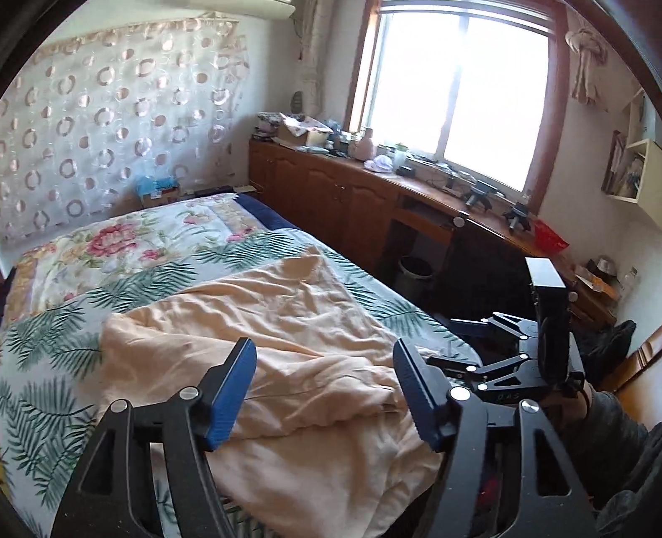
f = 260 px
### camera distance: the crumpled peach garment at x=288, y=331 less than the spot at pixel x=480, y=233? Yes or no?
Yes

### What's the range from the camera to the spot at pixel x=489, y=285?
70.5 cm

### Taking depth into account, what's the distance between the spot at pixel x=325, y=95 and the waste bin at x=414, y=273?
158.4 cm

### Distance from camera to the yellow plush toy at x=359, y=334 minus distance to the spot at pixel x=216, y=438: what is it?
Not in the image

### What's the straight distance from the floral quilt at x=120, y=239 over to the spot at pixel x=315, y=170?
121.7 cm

